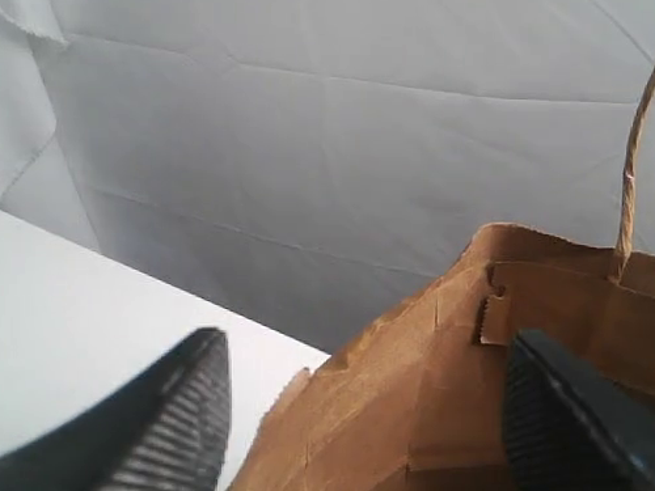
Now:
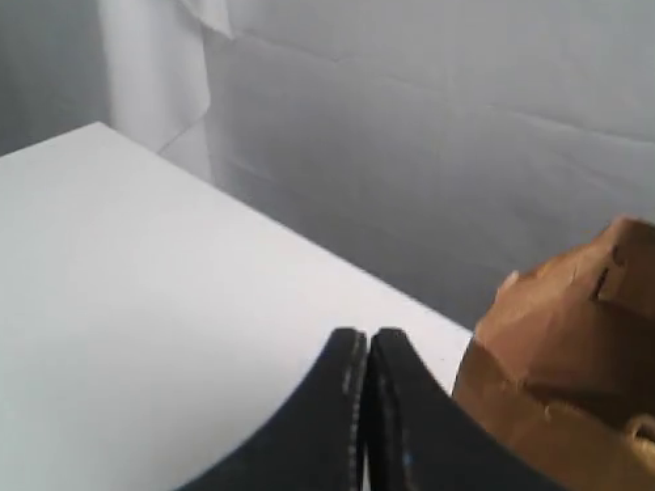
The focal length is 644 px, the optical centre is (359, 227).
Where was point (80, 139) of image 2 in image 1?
out of view
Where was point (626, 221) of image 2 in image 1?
[498, 229]
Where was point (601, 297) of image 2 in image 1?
[485, 340]
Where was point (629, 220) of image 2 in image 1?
[501, 227]
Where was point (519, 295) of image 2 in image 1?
[337, 381]
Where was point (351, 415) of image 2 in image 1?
on the gripper
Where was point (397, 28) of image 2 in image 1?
[242, 3]
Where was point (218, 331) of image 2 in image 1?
[37, 426]
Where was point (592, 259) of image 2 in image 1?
[459, 292]
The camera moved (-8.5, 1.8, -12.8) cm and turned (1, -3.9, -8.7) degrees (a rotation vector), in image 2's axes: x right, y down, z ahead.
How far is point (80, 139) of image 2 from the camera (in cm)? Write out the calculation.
In image 1: out of view, so can't triangulate
Estimated depth ≈ 84.7 cm
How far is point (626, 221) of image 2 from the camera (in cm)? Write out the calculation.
In image 1: (498, 229)
Lens distortion: small
With the camera's turn undone = (498, 229) rotated by (-1, 3.9, 8.7) degrees = (542, 265)
Parallax in x = 542 - 626 = -84 px
Pixels from centre = 542 - 359 = 183 px
Depth = (focal length · move right - pixels from centre · move ahead) / parallax = (644 · (-8.5) - 183 · (-12.8)) / (-84) = (-5474 - (-2342.4)) / (-84) = -3131.6 / (-84) = 37.3 cm
